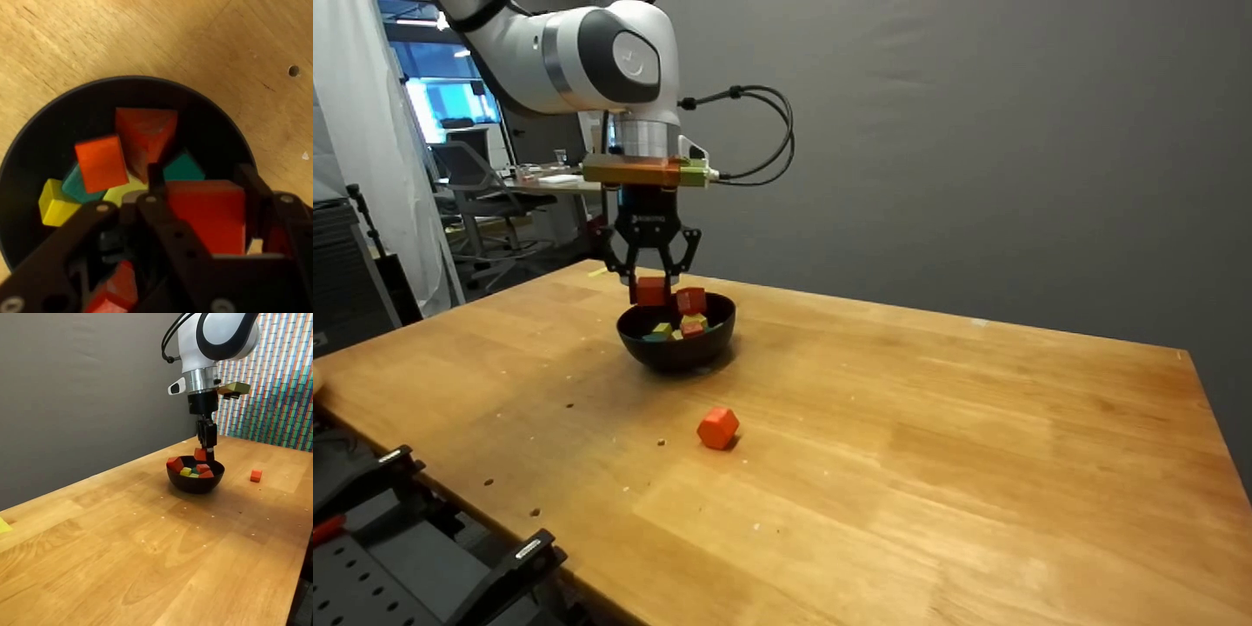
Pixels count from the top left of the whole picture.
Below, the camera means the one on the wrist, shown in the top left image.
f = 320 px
viewer distance to the blocks @ [101, 164]: 8.0 inches
the blocks @ [101, 164] real width: 1.1 inches
the held red block @ [209, 217] z-depth: 6.0 inches
